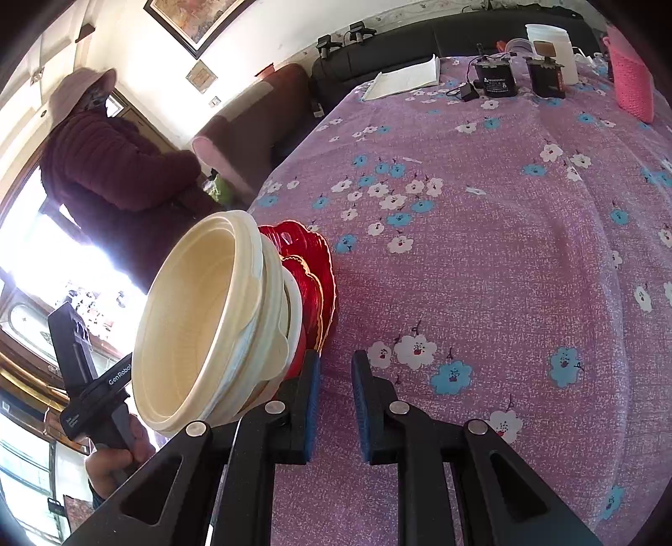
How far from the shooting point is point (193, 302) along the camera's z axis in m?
0.183

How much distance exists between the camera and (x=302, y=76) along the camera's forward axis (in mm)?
1341

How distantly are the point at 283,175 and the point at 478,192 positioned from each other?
0.303 m

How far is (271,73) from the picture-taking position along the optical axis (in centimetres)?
121.7

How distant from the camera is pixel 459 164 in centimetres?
21.5

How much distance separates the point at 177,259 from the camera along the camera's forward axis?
0.177 meters

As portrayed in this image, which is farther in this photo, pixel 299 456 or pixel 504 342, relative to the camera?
pixel 504 342

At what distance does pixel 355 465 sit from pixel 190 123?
323.2cm

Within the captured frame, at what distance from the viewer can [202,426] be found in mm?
66

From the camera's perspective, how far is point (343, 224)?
0.841 ft

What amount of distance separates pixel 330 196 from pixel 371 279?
14.7cm

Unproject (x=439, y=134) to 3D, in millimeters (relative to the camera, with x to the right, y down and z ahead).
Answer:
(131, -190, 254)

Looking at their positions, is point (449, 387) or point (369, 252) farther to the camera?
point (369, 252)

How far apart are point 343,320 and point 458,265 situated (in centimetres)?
9.5

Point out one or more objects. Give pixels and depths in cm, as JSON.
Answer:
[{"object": "table", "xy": [482, 260], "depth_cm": 15.9}]

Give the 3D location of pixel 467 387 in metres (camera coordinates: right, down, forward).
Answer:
(0.077, 0.056, 0.125)

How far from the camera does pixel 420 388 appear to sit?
14.0 centimetres

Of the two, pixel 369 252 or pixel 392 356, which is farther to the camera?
pixel 369 252
